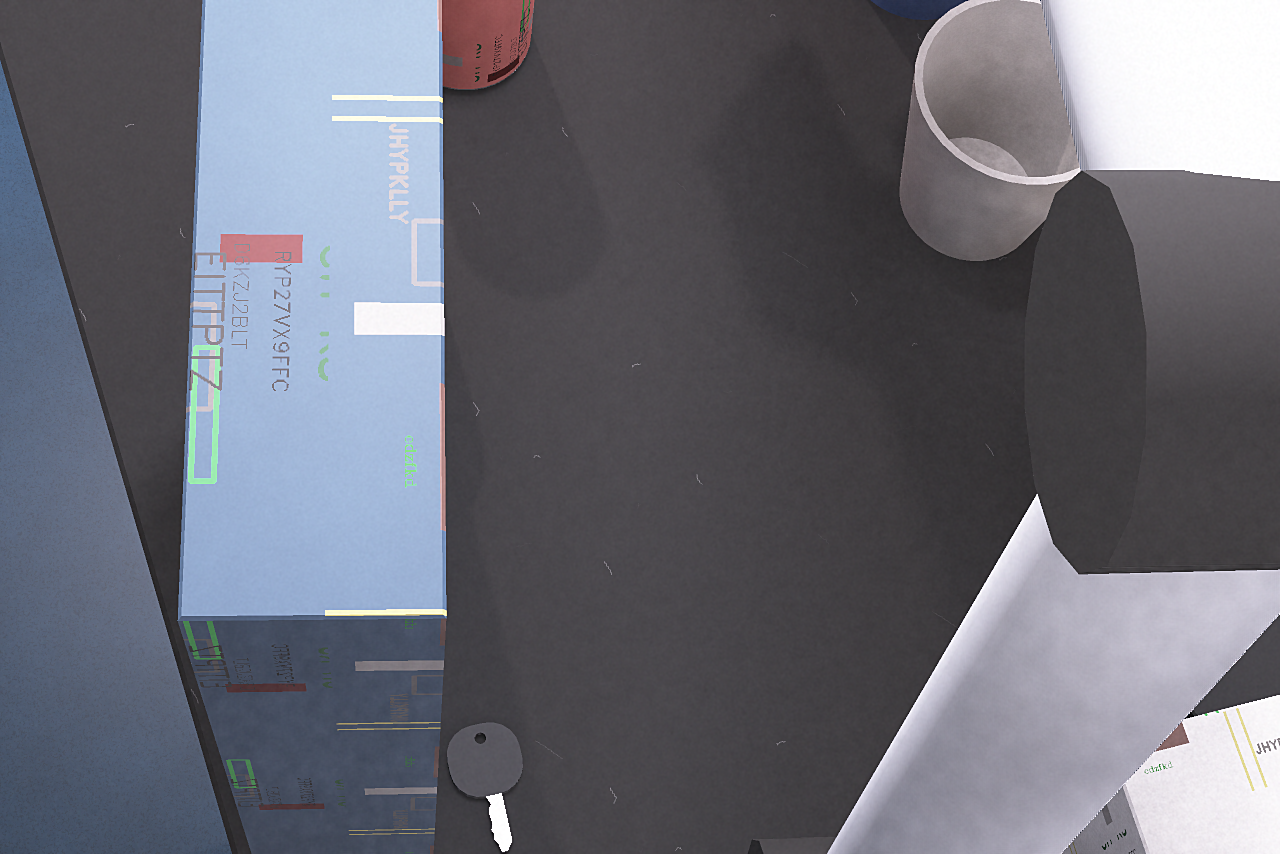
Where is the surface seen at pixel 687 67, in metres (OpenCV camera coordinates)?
(0.019, -0.144, 0.897)

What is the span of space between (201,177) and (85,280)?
34.9 cm

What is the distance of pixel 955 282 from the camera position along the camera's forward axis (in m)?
0.872

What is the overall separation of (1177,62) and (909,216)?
57.2 cm

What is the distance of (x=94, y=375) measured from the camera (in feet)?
2.703

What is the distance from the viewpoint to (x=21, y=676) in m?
1.453

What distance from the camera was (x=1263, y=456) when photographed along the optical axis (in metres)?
0.276

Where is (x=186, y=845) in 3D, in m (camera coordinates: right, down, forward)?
(-0.288, 0.266, 1.422)

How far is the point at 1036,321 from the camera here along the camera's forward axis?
318mm

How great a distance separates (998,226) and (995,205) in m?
0.022

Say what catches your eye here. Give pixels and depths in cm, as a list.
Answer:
- key (487, 770): 77.8 cm

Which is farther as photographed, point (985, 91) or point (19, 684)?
point (19, 684)

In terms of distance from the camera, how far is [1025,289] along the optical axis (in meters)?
0.873

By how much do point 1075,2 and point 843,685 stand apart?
0.508m

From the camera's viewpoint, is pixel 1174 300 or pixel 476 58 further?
pixel 476 58

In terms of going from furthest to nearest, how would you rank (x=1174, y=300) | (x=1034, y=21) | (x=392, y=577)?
(x=1034, y=21), (x=392, y=577), (x=1174, y=300)

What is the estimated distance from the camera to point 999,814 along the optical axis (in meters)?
0.415

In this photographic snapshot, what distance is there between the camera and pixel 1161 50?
0.306m
